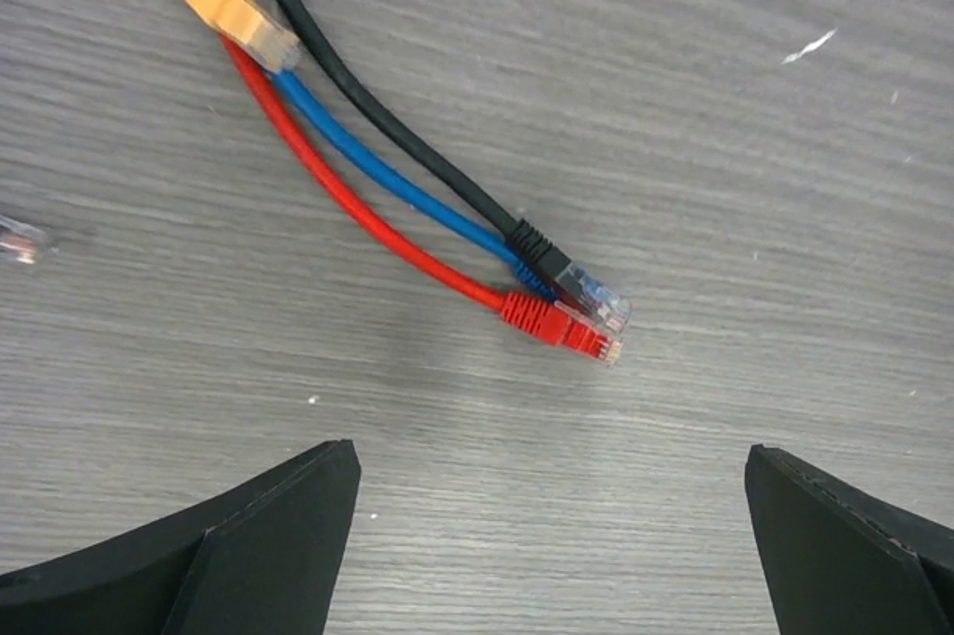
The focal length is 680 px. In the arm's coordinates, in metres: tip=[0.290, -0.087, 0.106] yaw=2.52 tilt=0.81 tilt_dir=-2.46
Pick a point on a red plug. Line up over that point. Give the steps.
Red plug: pixel (536, 315)
Where the gripper would land: (481, 402)
Gap right in the image: about 0.017 m
Gap up in the image: about 0.031 m
Image right, in the arm's axes = (cos(yaw), sin(yaw)) = (cos(2.52), sin(2.52)) = (-0.813, 0.582)
Image up, in the arm's axes = (-sin(yaw), cos(yaw)) = (-0.582, -0.813)
Move = gap right * image right + gap up * image up = 0.017 * (-0.813, 0.582) + 0.031 * (-0.582, -0.813) = (-0.032, -0.015) m
Target = tip + move = (0.290, -0.087) + (-0.032, -0.015) = (0.258, -0.102) m
Distance to move = sqrt((-0.032)^2 + (-0.015)^2) = 0.035 m
Already lined up (within 0.02 m)? 0.035 >= 0.02, so no
